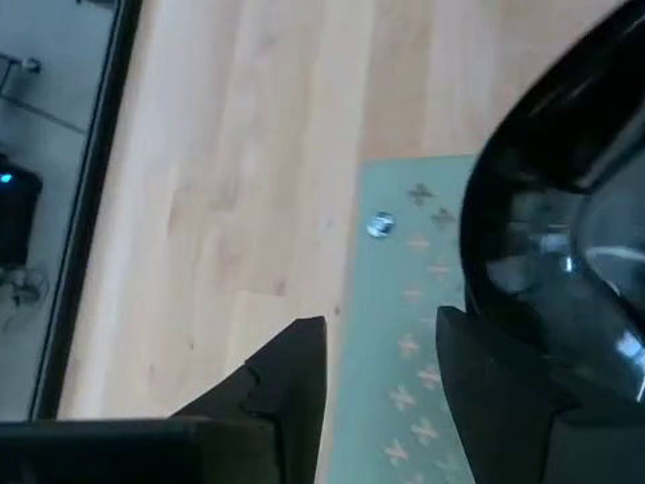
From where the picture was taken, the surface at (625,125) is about 103 millimetres away.
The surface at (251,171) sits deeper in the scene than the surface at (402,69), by 55 millimetres.
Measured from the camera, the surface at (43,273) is 2137 millimetres away.
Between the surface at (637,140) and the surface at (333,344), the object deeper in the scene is the surface at (333,344).
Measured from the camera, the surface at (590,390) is 62 millimetres away.
